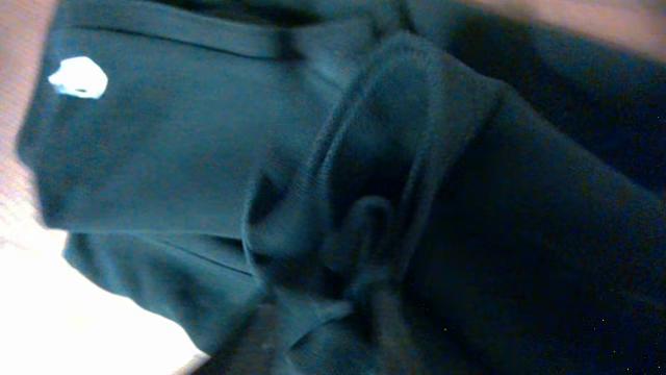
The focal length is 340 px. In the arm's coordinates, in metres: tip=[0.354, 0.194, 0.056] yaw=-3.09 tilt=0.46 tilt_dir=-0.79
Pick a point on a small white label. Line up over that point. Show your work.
Small white label: pixel (79, 79)
Going straight down, the gripper lands at: (374, 249)
Offset right in the picture: about -0.112 m
Offset up in the picture: about 0.074 m
Picture right, in the arm's axes = (cos(yaw), sin(yaw)) = (cos(-3.09), sin(-3.09)) = (-0.999, -0.052)
Picture up, in the arm's axes = (-sin(yaw), cos(yaw)) = (0.052, -0.999)
Move = offset right * picture right + offset up * picture up = -0.112 * (-0.999, -0.052) + 0.074 * (0.052, -0.999) = (0.116, -0.068) m
New position = tip + move = (0.354, 0.194) + (0.116, -0.068) = (0.470, 0.126) m
Distance to move = sqrt(0.116^2 + (-0.068)^2) = 0.134 m
Lined up before the move (within 0.02 m)? 0.134 >= 0.02, so no
